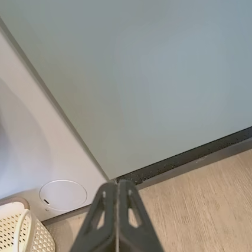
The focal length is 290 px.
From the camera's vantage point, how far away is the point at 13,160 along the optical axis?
57.4 cm

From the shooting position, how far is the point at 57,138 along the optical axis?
0.55m

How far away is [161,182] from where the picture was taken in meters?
0.68

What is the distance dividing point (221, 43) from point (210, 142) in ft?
0.69

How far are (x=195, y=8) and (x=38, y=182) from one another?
45.4cm

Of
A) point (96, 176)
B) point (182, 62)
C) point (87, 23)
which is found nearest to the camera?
point (87, 23)

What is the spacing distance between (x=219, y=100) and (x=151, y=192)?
10.34 inches

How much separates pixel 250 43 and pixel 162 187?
0.35 metres

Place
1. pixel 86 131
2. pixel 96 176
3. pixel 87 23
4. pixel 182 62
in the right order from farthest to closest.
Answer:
pixel 96 176 → pixel 86 131 → pixel 182 62 → pixel 87 23

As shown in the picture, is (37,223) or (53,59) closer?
(53,59)

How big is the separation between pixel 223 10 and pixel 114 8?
0.542ft

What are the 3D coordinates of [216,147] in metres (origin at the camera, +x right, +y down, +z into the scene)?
(0.195, 0.047, 0.623)

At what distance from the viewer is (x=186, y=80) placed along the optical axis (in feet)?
1.68

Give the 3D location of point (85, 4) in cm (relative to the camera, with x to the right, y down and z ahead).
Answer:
(-5.9, -17.2, 42.6)

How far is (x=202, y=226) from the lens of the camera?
54.7cm

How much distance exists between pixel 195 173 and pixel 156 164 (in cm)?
9.9

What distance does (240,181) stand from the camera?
1.957 ft

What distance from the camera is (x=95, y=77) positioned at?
19.30 inches

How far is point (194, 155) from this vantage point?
24.89 inches

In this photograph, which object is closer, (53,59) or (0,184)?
(53,59)

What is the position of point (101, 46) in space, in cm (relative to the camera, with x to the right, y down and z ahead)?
(-3.9, -12.3, 46.3)

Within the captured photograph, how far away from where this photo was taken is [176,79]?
1.671ft

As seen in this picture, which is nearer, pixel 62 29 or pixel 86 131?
pixel 62 29
